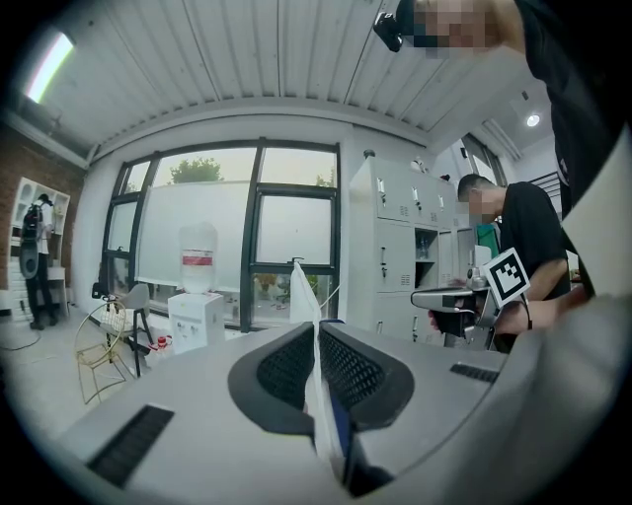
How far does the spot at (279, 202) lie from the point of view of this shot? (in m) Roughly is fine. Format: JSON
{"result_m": 1.58}
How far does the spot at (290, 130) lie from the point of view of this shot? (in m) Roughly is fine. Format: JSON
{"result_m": 1.50}
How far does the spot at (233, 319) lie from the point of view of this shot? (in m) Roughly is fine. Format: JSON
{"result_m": 1.46}
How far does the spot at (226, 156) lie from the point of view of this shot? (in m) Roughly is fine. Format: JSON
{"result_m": 1.57}
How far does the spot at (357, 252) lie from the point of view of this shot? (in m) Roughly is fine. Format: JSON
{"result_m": 1.10}
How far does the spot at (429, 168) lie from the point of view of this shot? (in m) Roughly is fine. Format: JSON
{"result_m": 1.62}
